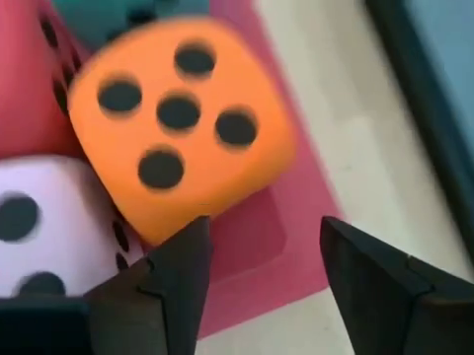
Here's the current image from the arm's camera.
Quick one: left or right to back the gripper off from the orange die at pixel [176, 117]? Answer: Right
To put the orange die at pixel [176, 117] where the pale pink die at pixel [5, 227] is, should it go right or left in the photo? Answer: Left
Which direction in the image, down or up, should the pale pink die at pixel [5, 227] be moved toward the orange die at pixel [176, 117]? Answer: Up
